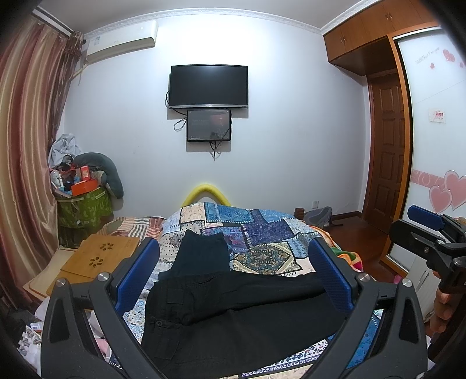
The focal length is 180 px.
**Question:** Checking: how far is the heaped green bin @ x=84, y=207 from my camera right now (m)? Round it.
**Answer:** About 1.12 m.

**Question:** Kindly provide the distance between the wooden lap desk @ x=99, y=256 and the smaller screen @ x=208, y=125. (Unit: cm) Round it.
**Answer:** About 133 cm.

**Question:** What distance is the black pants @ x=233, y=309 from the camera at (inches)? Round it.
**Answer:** About 14 in.

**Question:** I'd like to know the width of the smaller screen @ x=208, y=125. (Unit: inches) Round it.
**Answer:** About 15 in.

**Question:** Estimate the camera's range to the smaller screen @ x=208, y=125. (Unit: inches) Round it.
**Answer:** About 60 in.

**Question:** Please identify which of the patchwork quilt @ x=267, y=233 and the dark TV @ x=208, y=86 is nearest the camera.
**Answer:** The patchwork quilt.

